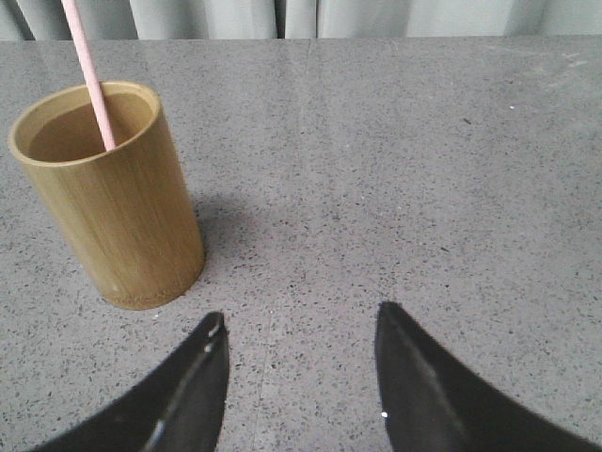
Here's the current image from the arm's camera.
Input: Any idea how wide the yellow-brown bamboo holder is, in cm? Round it.
Output: 8 cm
Input: The yellow-brown bamboo holder: how long, in cm? Round it.
Output: 15 cm
Input: how far away is the yellow-brown bamboo holder from the camera in this shot
Give it in cm. Round it.
Output: 25 cm
Input: Straight-line distance, the pale pink chopstick at pixel x=86, y=70 to the yellow-brown bamboo holder at pixel x=118, y=213, in cm? Round it.
Output: 9 cm
